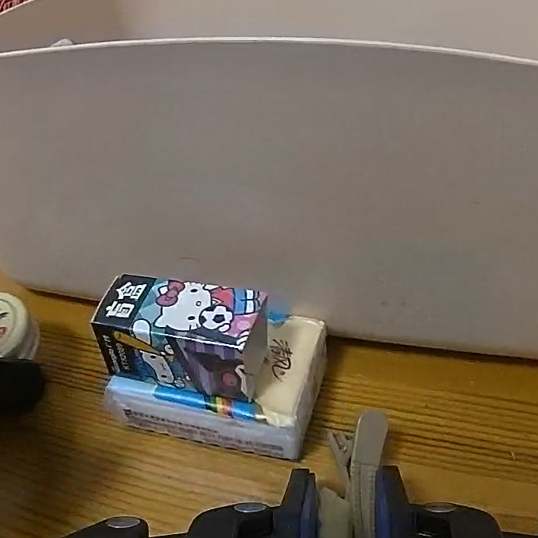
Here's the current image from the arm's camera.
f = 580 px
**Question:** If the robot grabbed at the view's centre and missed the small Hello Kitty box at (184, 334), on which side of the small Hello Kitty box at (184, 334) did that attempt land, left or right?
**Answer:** right

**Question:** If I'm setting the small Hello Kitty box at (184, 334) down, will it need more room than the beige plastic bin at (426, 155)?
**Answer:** no

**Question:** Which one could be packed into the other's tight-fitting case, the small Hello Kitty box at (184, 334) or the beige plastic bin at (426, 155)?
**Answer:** the small Hello Kitty box

